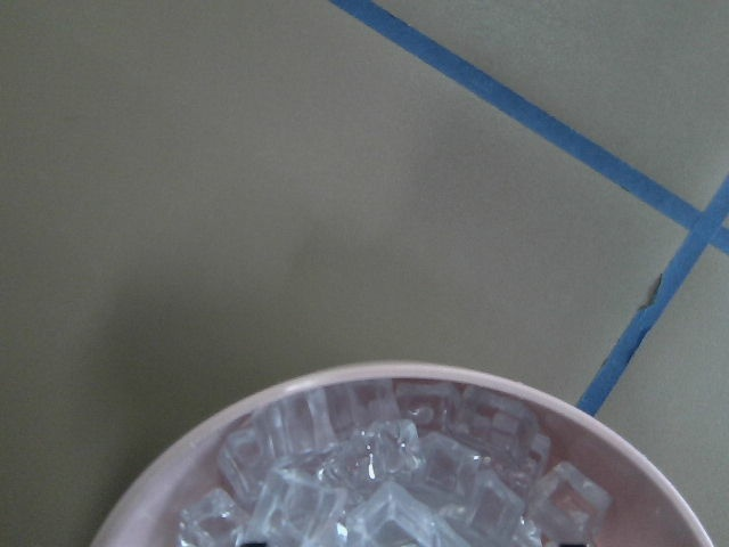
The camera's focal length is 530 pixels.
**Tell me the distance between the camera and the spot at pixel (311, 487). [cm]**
18.6

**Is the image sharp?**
No, it looks somewhat soft and grainy, with dim lighting.

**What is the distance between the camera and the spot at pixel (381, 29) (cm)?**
23.4

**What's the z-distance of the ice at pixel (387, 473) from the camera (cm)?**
18.9

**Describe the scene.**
A pale pink round container full of clear, ice-like cubes sits at the bottom of the view, partly cut off by the edge. Behind it is a plain grey-brown surface. Strips of blue tape cross on the right side.

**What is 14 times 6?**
14 times 6 is 84.

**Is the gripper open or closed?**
Can't tell; no gripper is clearly visible.

